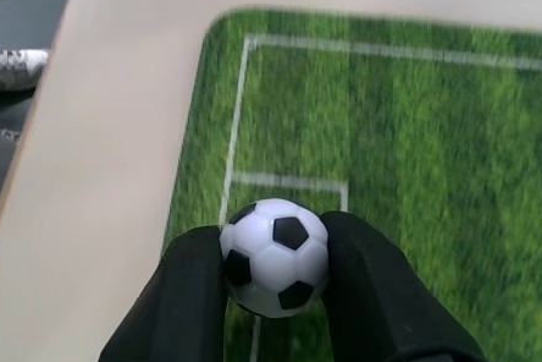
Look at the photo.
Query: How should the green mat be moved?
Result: Clear anything off it first, then lift it gently by its edges so it doesn't crease.
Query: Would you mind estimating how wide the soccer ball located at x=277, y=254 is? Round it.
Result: 2 centimeters
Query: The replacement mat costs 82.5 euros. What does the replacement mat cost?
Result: 82.5 euros
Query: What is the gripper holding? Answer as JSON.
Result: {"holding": "black and white soccer ball"}
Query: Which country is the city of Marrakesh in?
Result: Marrakesh is in Morocco.
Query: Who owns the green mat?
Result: I can't tell from the photo who owns it.
